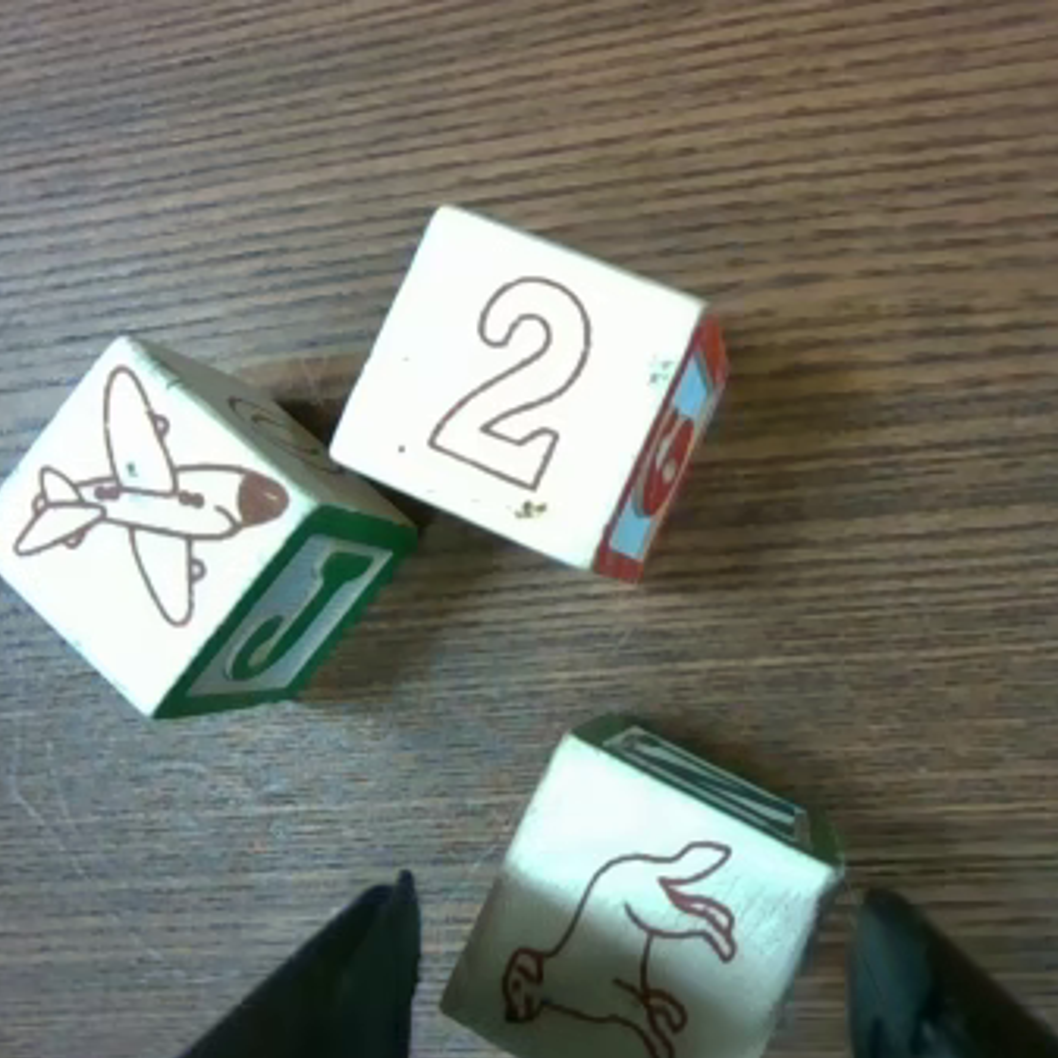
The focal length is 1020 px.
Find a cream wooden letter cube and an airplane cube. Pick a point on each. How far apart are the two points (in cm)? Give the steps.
Cream wooden letter cube: pixel (632, 955), depth ≈ 8.2 cm
Airplane cube: pixel (180, 532), depth ≈ 10.5 cm
Difference in the image plane ≈ 5.8 cm
Depth difference = 10.5 − 8.2 = 2.3 cm
Straight-line distance = √(difference in the image plane² + depth difference²) = √(5.8² + 2.3²) = 6.2 cm
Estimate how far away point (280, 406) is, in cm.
13.7
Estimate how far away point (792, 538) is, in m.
0.125
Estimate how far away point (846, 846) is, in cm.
12.1
